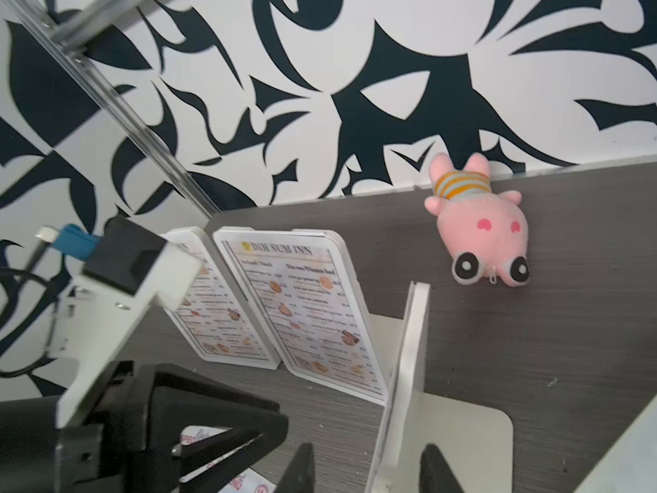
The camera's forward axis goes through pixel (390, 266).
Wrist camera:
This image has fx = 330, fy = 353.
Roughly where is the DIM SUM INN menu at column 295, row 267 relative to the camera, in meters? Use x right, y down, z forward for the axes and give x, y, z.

(-0.078, -0.001, 0.312)

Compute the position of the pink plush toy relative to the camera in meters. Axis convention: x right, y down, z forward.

(0.122, -0.047, 0.387)

